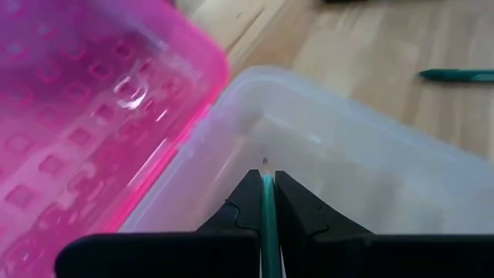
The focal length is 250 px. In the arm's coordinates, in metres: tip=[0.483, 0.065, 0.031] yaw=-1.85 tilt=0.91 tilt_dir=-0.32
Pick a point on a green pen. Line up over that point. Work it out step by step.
Green pen: pixel (436, 74)
Where the gripper would land: (266, 201)
Offset right in the image ~ 0.125 m
Offset up in the image ~ 0.092 m
Image right, in the arm's axes = (cos(yaw), sin(yaw)) = (cos(-1.85), sin(-1.85)) = (-0.276, -0.961)
Image up, in the arm's axes = (-sin(yaw), cos(yaw)) = (0.961, -0.276)
Move = offset right * image right + offset up * image up = 0.125 * (-0.276, -0.961) + 0.092 * (0.961, -0.276) = (0.054, -0.146) m
Target = tip + move = (0.483, 0.065) + (0.054, -0.146) = (0.537, -0.081) m
Length of the move = sqrt(0.054**2 + (-0.146)**2) = 0.156 m
Lined up before the move (within 0.02 m)? 0.156 >= 0.02, so no
